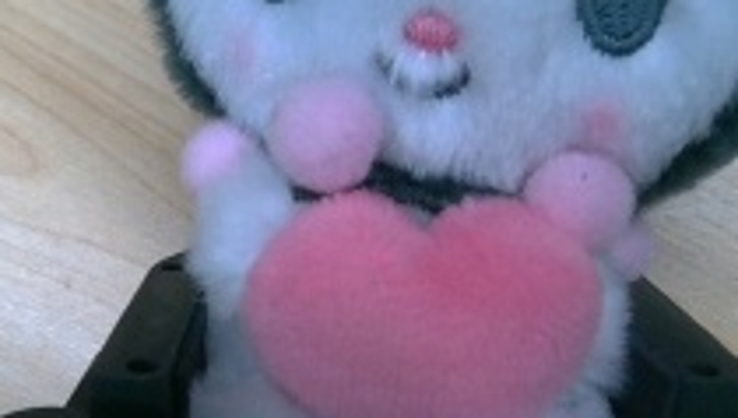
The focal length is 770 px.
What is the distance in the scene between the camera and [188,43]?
0.067m

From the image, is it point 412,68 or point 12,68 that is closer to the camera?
point 412,68

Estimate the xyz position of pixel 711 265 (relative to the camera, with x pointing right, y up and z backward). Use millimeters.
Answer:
(58, -10, -133)

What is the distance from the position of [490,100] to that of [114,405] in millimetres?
43

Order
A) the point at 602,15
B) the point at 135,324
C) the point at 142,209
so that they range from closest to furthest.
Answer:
the point at 602,15 → the point at 135,324 → the point at 142,209

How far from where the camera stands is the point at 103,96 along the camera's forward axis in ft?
0.451

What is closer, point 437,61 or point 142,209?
point 437,61

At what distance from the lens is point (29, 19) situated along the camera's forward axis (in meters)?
0.139

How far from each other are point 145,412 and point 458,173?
0.036 meters

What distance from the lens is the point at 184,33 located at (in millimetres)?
67

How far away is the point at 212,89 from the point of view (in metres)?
0.068

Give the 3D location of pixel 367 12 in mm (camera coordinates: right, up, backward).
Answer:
(0, 15, -60)

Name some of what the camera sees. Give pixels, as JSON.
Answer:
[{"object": "plush toy", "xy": [423, 265]}]

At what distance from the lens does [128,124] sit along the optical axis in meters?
0.137

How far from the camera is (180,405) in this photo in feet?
0.240

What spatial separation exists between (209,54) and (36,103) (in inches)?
3.40

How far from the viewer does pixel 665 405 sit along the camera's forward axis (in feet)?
0.242

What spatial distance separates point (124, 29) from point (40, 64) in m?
0.017
